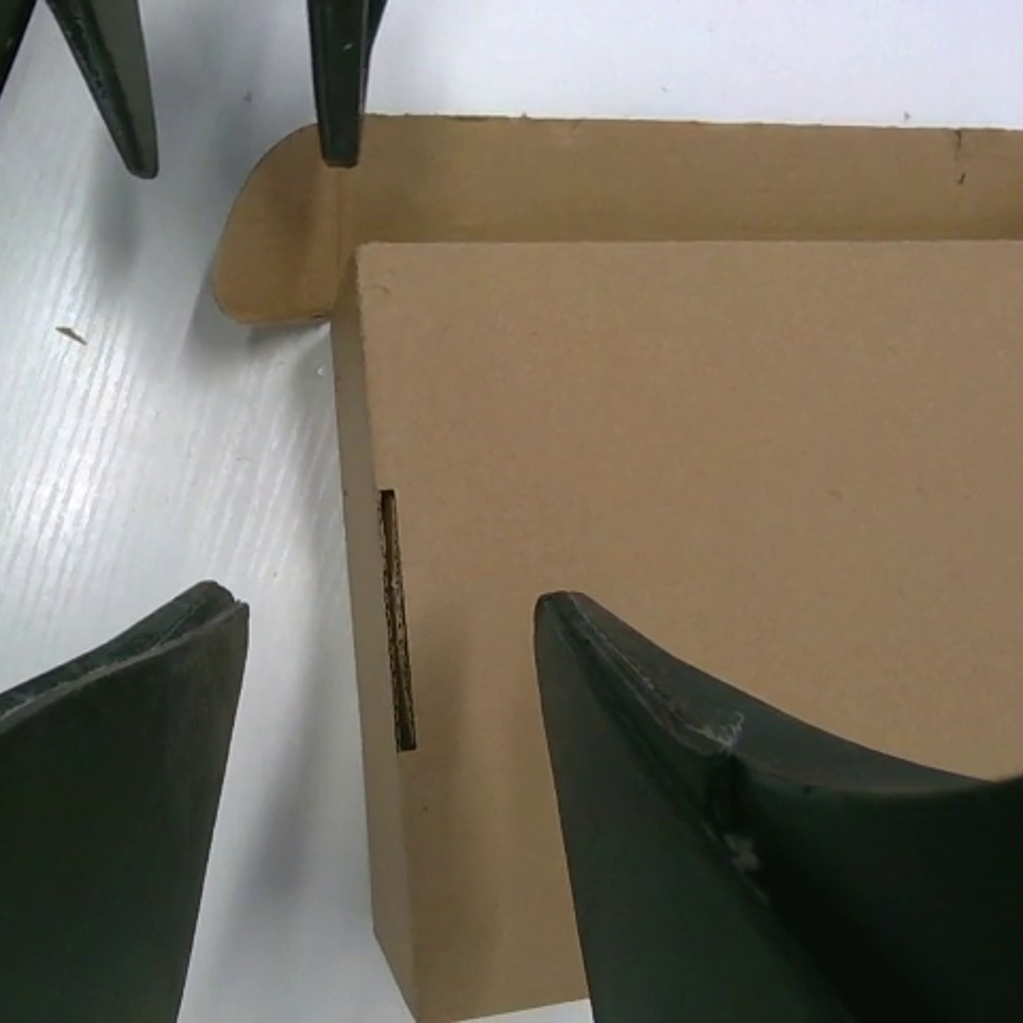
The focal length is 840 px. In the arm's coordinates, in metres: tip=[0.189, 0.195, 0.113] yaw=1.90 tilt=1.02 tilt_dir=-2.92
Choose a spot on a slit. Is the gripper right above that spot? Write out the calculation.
Slit: at (397, 638)
Where the gripper would land: (327, 614)
Offset right in the picture ≈ 0.010 m
Offset up in the picture ≈ -0.005 m
Picture right, in the arm's axes = (cos(yaw), sin(yaw)) = (cos(1.90), sin(1.90)) = (-0.323, 0.946)
Picture up, in the arm's axes = (-sin(yaw), cos(yaw)) = (-0.946, -0.323)
Move = offset right × picture right + offset up × picture up = 0.010 × (-0.323, 0.946) + (-0.005) × (-0.946, -0.323) = (0.001, 0.011) m
Goal = tip + move = (0.189, 0.195) + (0.001, 0.011) = (0.190, 0.206) m
Distance to move = √(0.001² + 0.011²) = 0.011 m
Lined up (within 0.02 m)? 0.011 < 0.02, so yes
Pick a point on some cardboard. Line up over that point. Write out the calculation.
Cardboard: at (800, 457)
Where the gripper would land: (327, 614)
Offset right in the picture ≈ 0.115 m
Offset up in the picture ≈ 0.041 m
Picture right, in the arm's axes = (cos(yaw), sin(yaw)) = (cos(1.90), sin(1.90)) = (-0.323, 0.946)
Picture up, in the arm's axes = (-sin(yaw), cos(yaw)) = (-0.946, -0.323)
Move = offset right × picture right + offset up × picture up = 0.115 × (-0.323, 0.946) + 0.041 × (-0.946, -0.323) = (-0.076, 0.096) m
Goal = tip + move = (0.189, 0.195) + (-0.076, 0.096) = (0.113, 0.291) m
Distance to move = √((-0.076)² + 0.096²) = 0.122 m
Lined up to begin with (within 0.02 m)? 0.122 ≥ 0.02, so no
